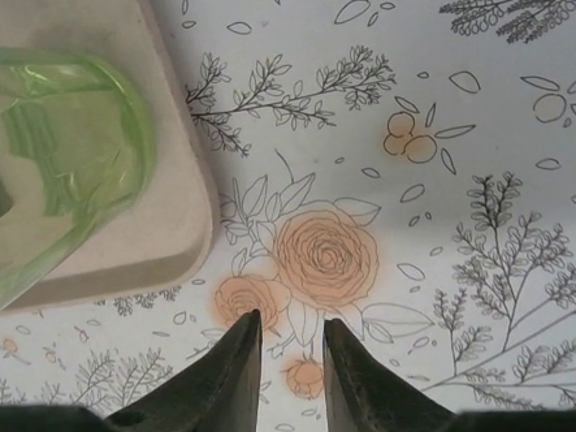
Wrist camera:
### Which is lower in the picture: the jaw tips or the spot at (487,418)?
The spot at (487,418) is lower in the picture.

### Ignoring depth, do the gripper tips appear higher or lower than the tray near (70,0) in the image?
The gripper tips are lower in the image.

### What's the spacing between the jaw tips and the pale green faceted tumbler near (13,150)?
About 86 mm straight-line.

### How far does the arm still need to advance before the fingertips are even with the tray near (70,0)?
That'd be 95 mm.

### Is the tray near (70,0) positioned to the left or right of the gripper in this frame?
Confirmed: left.

